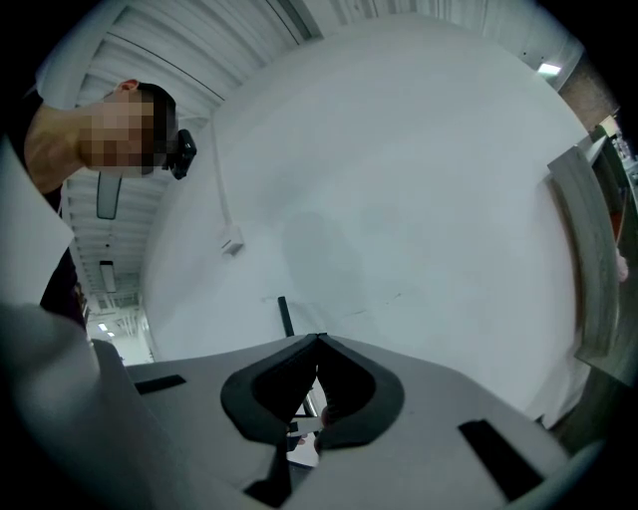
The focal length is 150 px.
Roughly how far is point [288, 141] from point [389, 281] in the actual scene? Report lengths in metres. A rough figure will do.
0.57m

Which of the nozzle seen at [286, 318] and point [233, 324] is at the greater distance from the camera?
point [233, 324]

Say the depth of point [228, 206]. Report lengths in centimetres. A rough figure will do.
58cm

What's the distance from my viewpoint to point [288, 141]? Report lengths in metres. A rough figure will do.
0.47m

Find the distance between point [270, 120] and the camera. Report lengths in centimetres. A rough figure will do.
51cm

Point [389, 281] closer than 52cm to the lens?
yes

